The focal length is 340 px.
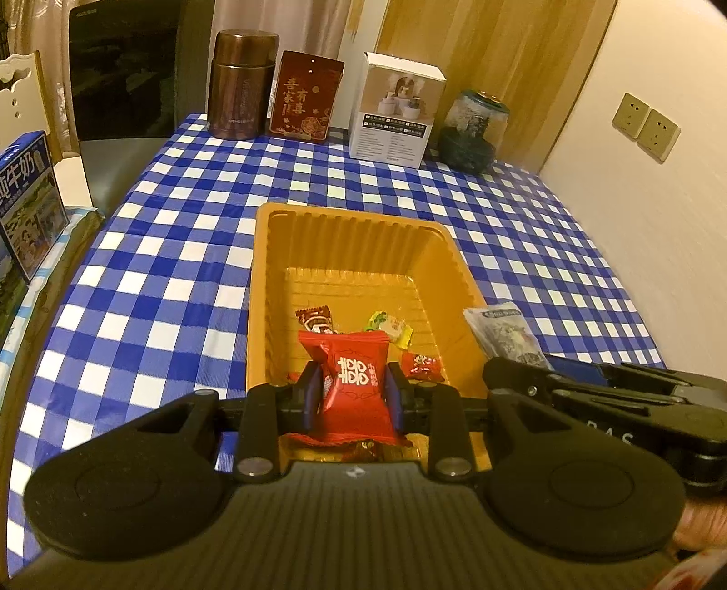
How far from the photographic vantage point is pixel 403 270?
1.305 feet

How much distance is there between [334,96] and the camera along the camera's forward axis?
0.516 m

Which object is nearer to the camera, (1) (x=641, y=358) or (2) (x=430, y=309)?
(2) (x=430, y=309)

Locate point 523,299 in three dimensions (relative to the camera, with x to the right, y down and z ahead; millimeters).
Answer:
(230, 16, 420)

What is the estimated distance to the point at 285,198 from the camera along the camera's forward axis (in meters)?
0.449

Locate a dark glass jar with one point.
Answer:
(472, 132)

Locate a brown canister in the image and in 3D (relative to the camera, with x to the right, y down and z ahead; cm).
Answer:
[240,86], at (-18.9, -33.4, 47.0)

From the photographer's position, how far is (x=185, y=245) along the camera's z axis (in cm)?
34.6

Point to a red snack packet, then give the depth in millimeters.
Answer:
(355, 386), 136 millimeters

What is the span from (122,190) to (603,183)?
1198 mm

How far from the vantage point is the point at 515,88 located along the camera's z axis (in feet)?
1.970

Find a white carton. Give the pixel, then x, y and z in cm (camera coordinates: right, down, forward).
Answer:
[395,108], at (6.9, -29.9, 51.0)

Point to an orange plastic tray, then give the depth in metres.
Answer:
(350, 223), 0.351 metres

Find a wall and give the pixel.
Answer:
(658, 204)

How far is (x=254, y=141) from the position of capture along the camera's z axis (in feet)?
1.779

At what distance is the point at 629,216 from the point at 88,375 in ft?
2.824

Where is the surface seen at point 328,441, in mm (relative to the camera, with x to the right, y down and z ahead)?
(-10, 62, 126)

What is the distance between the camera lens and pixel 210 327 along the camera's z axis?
289 mm

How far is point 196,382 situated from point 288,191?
0.302 meters

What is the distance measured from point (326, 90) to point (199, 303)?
41.8 cm

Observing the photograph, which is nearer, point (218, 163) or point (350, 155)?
point (218, 163)

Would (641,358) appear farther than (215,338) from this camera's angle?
Yes

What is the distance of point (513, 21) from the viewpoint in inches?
18.83
